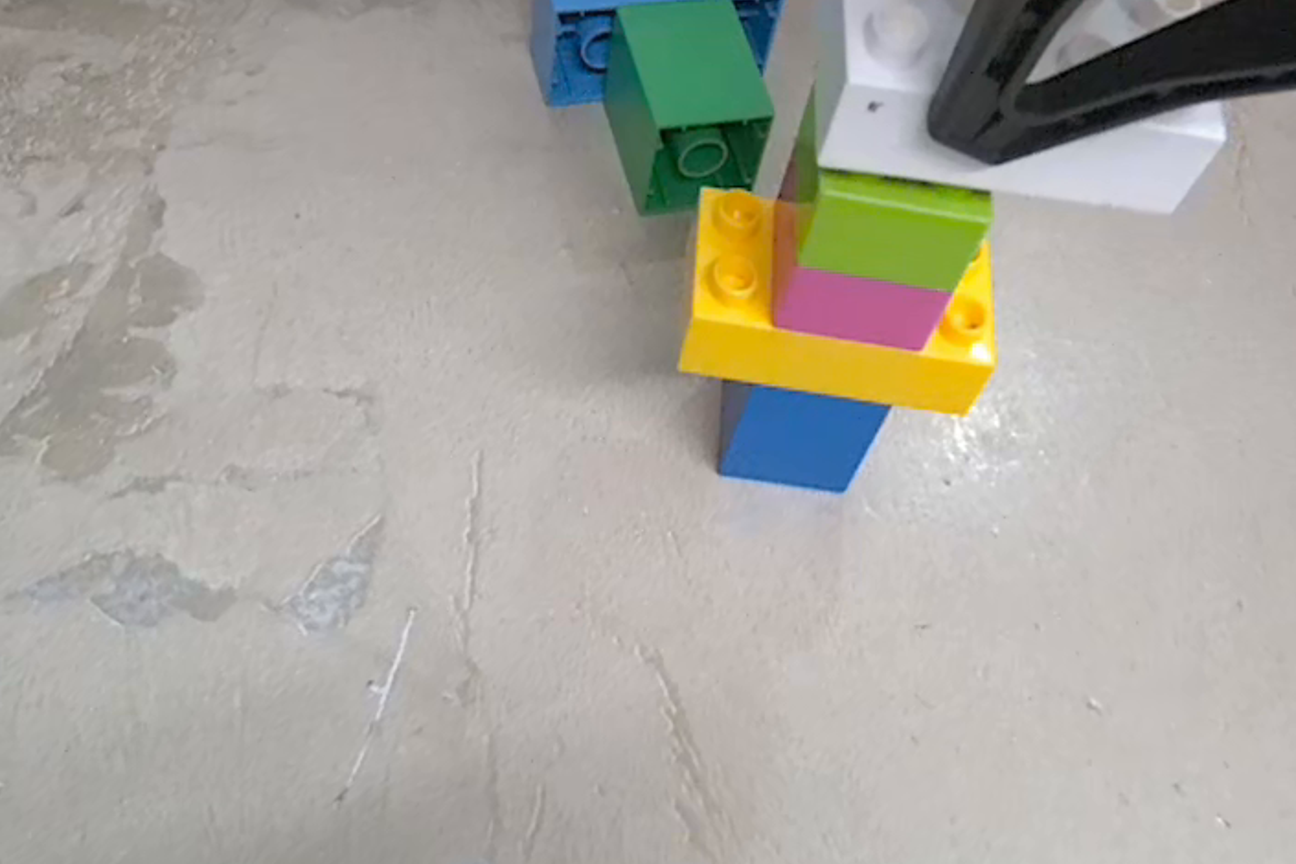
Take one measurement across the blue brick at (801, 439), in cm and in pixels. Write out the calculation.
Real span ≈ 3.4 cm
Edge pixels: (720, 427), (869, 449)
Span in the image = √((869 - 720)² + (449 - 427)²) = 151 px
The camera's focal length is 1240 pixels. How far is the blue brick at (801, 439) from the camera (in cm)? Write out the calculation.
Distance from the camera = focal length · real span / span in the image = 1240 · 3.4 / 151 = 27.9 cm
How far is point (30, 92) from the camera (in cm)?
30.4
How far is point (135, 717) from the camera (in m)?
0.242
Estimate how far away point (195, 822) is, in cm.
23.5
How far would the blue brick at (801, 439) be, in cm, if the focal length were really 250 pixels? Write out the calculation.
Distance from the camera = focal length · real span / span in the image = 250 · 3.4 / 151 = 5.6 cm
